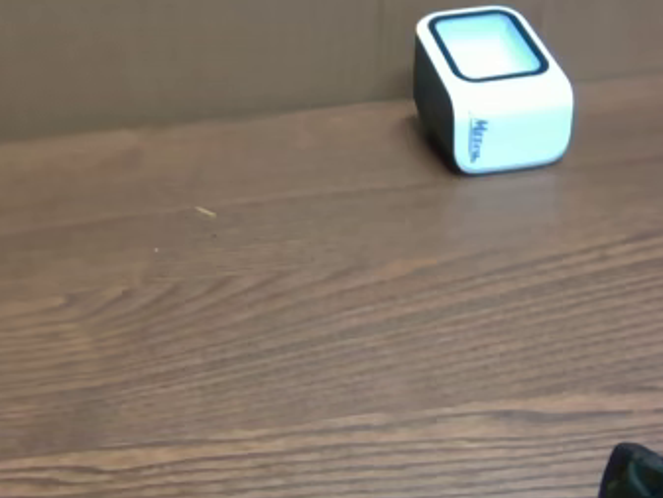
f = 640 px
- distance camera point (241, 187)
Give it in centimeters.
- 48.4 cm.
- Say how much deeper point (408, 121) sits than point (459, 292). Give it in centimeters.
- 20.4 cm.
- When you look at this picture and think about how far things are from the camera, which would you say is nearer, point (396, 459) or point (559, 4)?
- Point (396, 459).
- Checking: how far is point (567, 28) from my camera right now? Give it in centimeters.
- 62.0 cm.
- Estimate how far from the lens point (105, 437) is. Give it in centimeters.
- 28.8 cm.
- Report the point-to-point distance between point (567, 28) and point (408, 121). Give it in centimeters.
- 17.8 cm.
- Estimate the distance that separates point (459, 292) and point (559, 4). Give it in centimeters.
- 36.0 cm.
